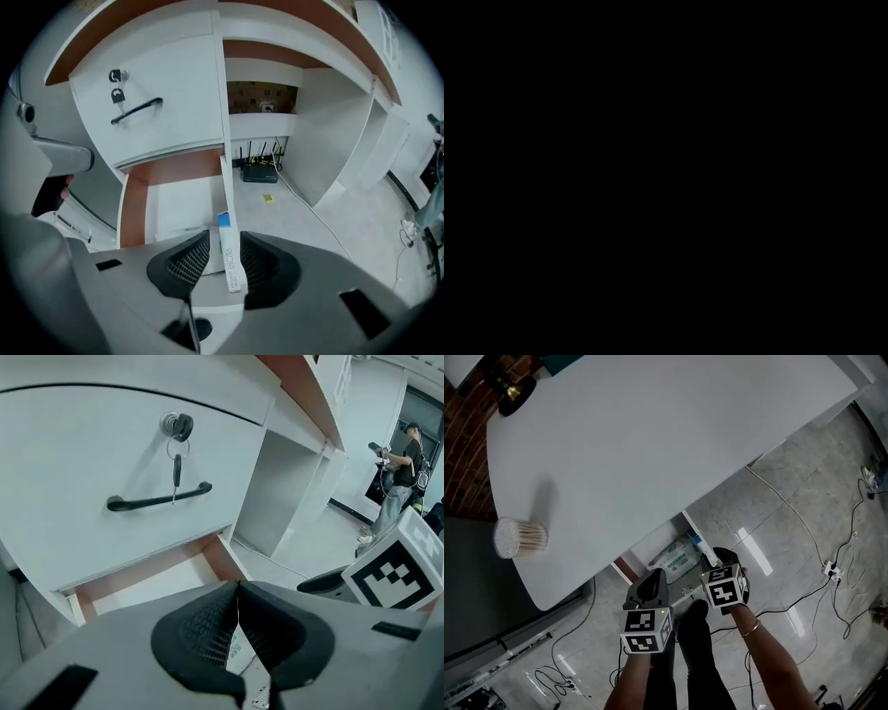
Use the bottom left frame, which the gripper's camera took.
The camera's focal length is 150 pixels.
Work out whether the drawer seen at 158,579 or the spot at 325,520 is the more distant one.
the spot at 325,520
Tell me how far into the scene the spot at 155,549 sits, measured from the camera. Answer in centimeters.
approx. 21.9 centimeters
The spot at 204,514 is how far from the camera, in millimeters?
approx. 247 millimeters
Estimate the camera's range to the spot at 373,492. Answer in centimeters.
approx. 175.6 centimeters
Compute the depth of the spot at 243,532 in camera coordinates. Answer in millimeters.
approx. 1040 millimeters
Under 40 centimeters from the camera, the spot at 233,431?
yes
